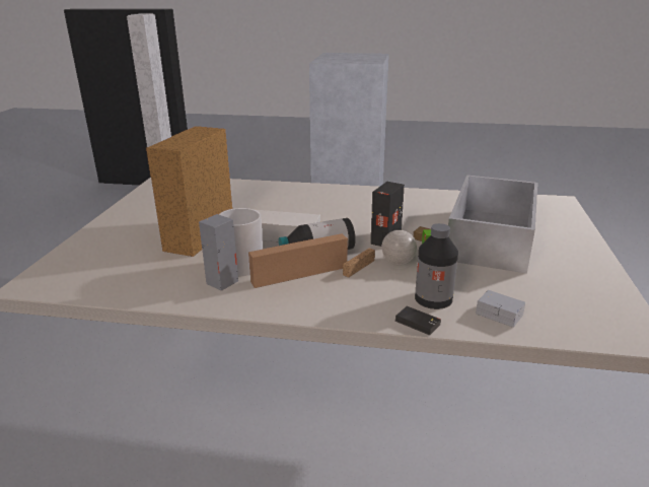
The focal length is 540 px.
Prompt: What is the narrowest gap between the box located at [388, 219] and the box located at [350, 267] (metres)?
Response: about 0.060 m

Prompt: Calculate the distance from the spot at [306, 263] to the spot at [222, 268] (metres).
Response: about 0.153 m

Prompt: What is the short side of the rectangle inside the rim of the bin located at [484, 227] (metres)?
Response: about 0.141 m

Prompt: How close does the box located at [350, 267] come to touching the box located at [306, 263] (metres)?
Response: about 0.011 m

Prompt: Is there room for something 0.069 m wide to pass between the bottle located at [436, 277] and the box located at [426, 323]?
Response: no

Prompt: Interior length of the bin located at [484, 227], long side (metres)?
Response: about 0.251 m

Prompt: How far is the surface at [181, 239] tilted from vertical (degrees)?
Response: about 0°

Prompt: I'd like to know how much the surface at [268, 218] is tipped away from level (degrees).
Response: about 1°

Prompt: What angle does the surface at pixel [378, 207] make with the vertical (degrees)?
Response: about 0°

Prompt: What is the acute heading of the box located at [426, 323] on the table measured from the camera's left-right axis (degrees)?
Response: about 38°

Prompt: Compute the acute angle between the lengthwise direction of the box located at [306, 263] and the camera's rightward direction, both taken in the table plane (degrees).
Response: about 24°

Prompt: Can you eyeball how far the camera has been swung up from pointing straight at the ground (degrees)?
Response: about 64°

